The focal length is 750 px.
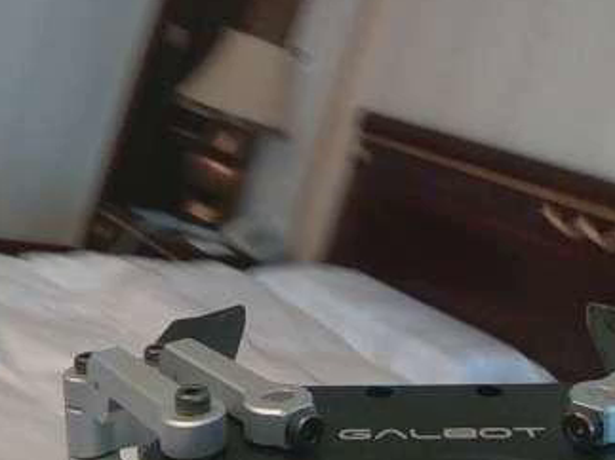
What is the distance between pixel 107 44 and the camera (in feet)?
12.315

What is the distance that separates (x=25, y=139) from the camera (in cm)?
364.2

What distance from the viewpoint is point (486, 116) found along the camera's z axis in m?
2.271

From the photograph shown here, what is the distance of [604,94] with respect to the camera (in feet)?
6.549

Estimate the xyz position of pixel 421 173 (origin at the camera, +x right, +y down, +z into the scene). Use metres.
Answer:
(0.364, -0.180, 2.364)

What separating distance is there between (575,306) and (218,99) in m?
1.436

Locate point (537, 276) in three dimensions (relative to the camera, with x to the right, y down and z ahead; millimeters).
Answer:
(631, 128, 2031)

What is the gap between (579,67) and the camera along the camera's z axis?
6.752 ft

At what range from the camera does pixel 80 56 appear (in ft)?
12.107

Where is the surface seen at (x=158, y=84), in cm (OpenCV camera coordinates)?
(-74.0, -73.4, 378.7)

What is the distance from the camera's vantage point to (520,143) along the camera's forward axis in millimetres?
2168

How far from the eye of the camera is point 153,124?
381.1 cm

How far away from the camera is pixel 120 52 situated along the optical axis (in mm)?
3807
